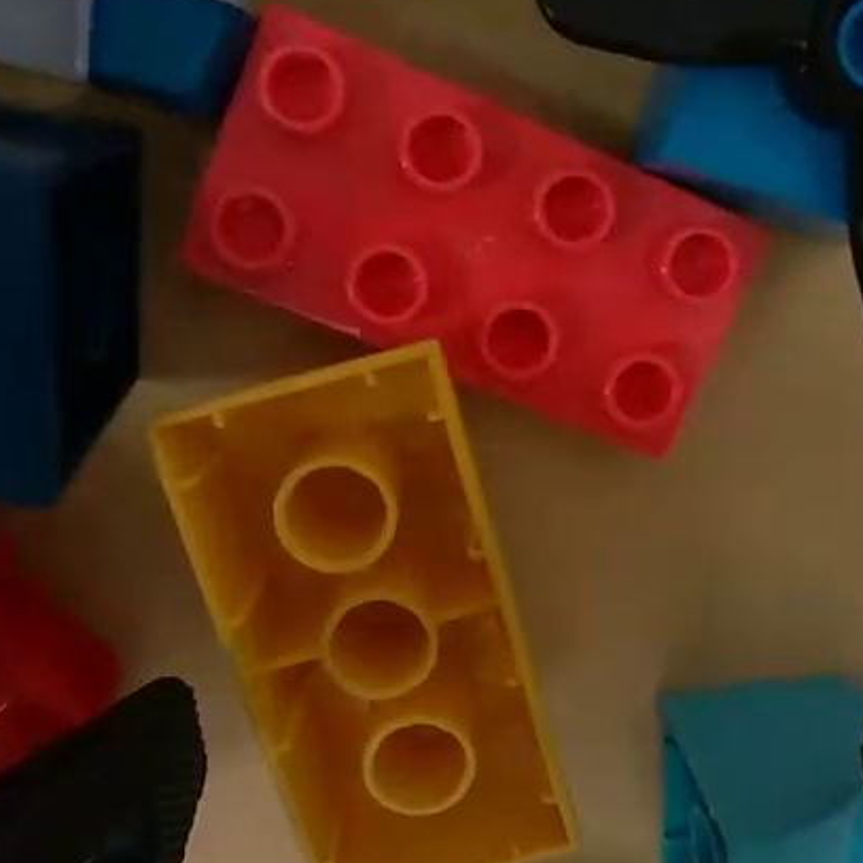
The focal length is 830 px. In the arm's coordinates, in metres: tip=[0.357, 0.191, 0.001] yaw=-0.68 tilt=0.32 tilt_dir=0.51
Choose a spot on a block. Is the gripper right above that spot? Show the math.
Block: pixel (325, 495)
Spot straight below the gripper: (533, 702)
Gap right in the image ~ -0.024 m
Gap up in the image ~ 0.025 m
Image right, in the arm's axes = (cos(yaw), sin(yaw)) = (cos(-0.68), sin(-0.68)) = (0.778, -0.629)
Image up, in the arm's axes = (-sin(yaw), cos(yaw)) = (0.629, 0.778)
Move = gap right * image right + gap up * image up = -0.024 * (0.778, -0.629) + 0.025 * (0.629, 0.778) = (-0.003, 0.035) m
Target = tip + move = (0.357, 0.191) + (-0.003, 0.035) = (0.354, 0.226) m
Length of the move = sqrt((-0.003)**2 + 0.035**2) = 0.035 m
Lined up (within 0.02 m)? 0.035 >= 0.02, so no
